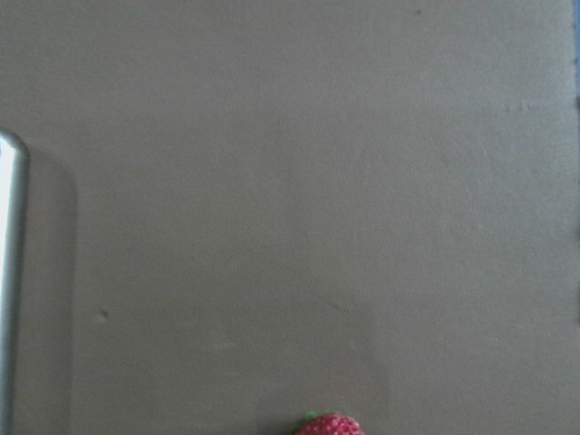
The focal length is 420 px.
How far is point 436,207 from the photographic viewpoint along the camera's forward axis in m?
0.168

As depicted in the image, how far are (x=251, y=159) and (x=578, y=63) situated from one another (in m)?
0.136

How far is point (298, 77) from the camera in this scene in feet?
0.546

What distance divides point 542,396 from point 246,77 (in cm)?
17.4

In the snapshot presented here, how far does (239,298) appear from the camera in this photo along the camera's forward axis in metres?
0.168

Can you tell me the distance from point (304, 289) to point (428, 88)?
0.094 m

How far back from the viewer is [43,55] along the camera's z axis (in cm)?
16.6

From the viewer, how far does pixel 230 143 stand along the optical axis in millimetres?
167

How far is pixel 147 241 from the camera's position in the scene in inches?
6.58

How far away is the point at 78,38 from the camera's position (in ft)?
0.544

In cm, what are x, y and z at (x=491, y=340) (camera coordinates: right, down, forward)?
(8.0, 4.8, 16.8)

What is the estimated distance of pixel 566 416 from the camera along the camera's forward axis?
169 mm

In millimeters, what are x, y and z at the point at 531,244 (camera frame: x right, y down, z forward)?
(96, 10, 168)

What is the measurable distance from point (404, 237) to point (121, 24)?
14.0 centimetres

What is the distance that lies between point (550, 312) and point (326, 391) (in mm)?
95

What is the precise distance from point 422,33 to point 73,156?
0.479 ft

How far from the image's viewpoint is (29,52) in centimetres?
16.6

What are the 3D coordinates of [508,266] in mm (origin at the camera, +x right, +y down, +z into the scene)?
(87, 19, 168)
